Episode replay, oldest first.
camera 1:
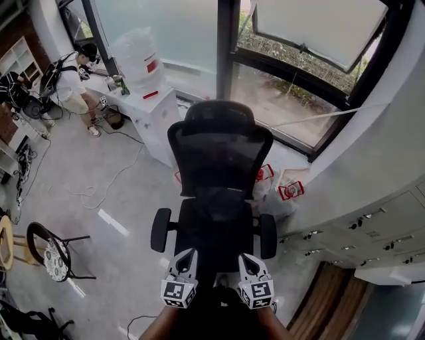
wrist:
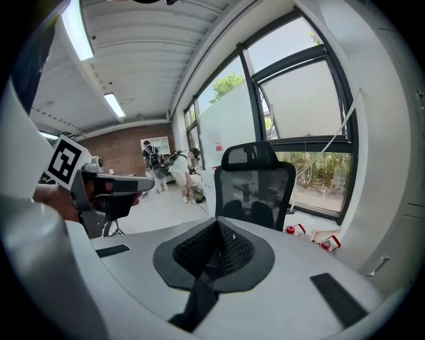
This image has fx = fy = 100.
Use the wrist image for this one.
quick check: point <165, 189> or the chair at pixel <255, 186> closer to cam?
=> the chair at pixel <255, 186>
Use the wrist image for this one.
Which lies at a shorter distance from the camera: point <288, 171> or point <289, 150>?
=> point <288, 171>
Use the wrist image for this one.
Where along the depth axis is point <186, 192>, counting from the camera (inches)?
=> around 93.4 inches
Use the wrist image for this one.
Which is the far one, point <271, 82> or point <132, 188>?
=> point <271, 82>
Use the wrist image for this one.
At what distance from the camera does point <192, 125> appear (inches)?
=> around 101.8 inches
